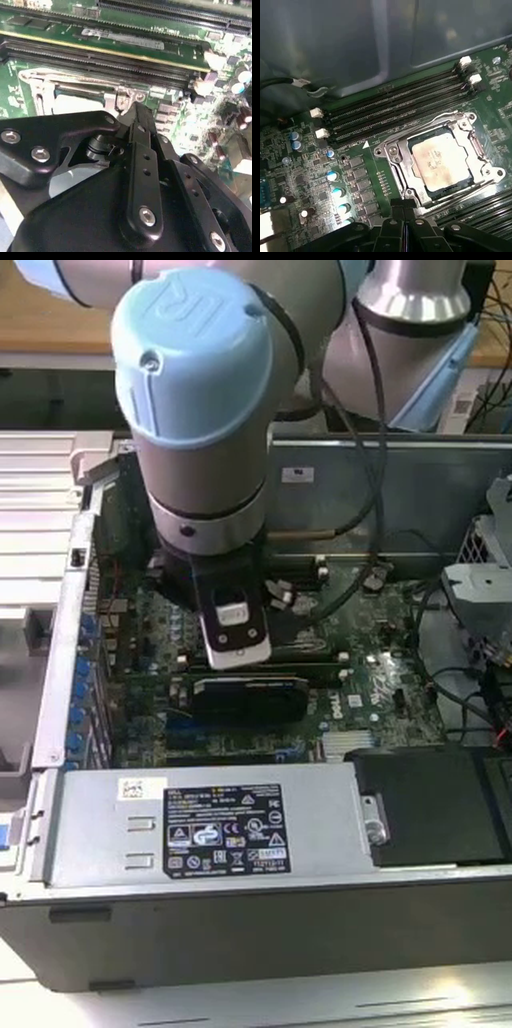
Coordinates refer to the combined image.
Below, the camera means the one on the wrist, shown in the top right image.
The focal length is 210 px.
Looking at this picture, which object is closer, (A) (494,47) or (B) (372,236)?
(B) (372,236)

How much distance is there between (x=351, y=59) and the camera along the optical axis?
0.169m

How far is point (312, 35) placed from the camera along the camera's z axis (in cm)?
13.4

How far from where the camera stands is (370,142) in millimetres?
196

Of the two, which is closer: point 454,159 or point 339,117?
point 454,159

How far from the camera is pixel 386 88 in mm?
210

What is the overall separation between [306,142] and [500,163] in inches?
7.12

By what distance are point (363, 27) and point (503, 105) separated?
0.151m

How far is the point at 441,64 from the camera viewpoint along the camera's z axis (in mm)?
216

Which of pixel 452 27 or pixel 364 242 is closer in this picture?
pixel 364 242

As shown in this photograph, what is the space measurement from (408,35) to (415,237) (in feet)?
0.454

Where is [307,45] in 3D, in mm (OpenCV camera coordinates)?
(-52, -54, 140)

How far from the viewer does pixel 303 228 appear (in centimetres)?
17.7

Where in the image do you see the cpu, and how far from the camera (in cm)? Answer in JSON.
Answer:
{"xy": [440, 160], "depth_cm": 18.0}

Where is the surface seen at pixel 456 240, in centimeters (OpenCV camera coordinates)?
(3.6, 5.9, 10.4)

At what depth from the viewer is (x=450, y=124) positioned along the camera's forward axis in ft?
0.630

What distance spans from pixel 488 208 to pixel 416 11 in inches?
6.54

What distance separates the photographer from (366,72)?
0.634ft
